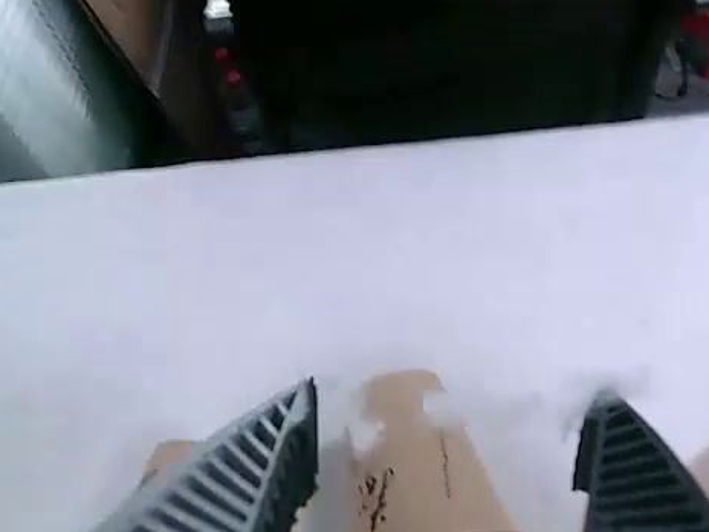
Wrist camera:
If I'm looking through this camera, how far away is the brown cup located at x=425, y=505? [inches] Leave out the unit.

10.7

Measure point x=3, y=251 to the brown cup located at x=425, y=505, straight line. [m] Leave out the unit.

0.286

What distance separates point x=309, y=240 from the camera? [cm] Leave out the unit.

39.2

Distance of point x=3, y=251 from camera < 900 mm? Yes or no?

Yes.

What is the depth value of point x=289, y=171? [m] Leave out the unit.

0.409

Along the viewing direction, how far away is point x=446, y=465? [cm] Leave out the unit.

28.3

